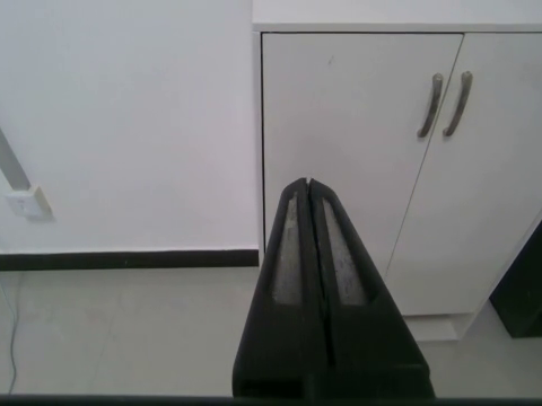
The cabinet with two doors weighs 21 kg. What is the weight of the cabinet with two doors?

The cabinet weighs 21 kg.

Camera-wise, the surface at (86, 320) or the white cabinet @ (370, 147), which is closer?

the white cabinet @ (370, 147)

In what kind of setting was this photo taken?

It was taken indoors, in a room with a light-coloured floor.

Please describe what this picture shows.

The picture shows a closed black gripper pointing into a room with a white two-door cabinet, a plain white wall and a pale floor.

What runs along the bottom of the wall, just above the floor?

A dark skirting strip.

